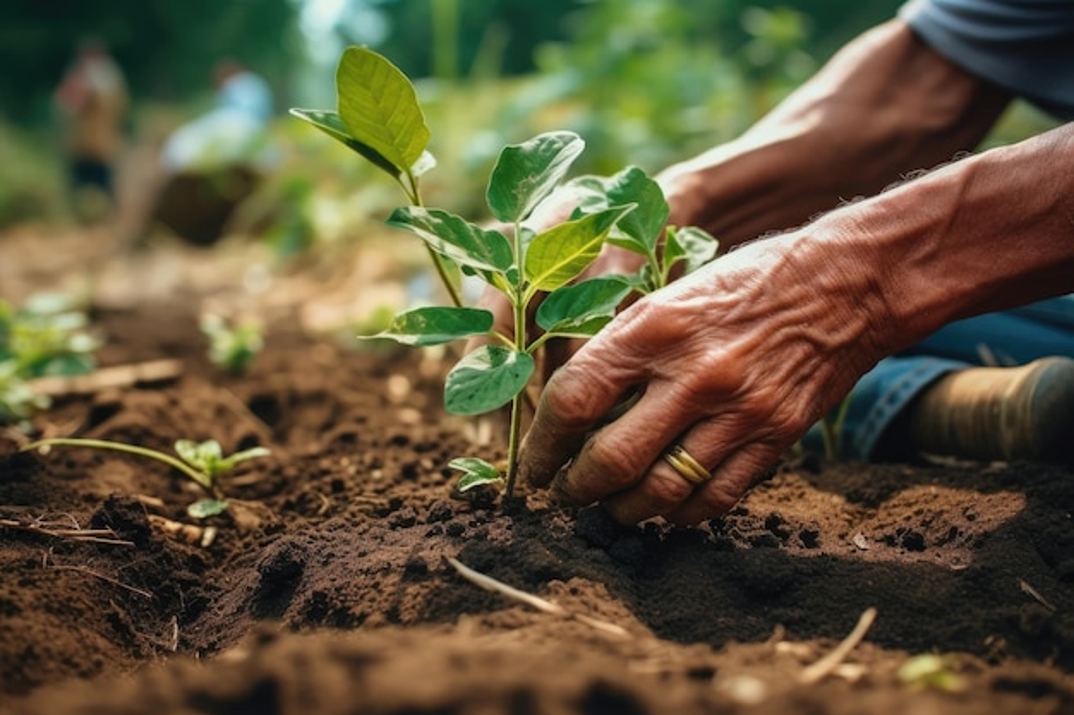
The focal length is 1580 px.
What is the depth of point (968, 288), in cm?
57.2
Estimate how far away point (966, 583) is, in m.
0.536
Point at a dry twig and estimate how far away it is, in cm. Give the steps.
Location: (532, 599)
Edges: (448, 561), (628, 636)
Span in pixels = √((628 − 448)² + (636 − 561)²) = 195 px
Physical span ≈ 6.3 cm
Distance from the camera = focal length × physical span ÷ span in pixels = 1580 × 6.3 ÷ 195 = 51.0 cm
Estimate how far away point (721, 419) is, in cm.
53.9
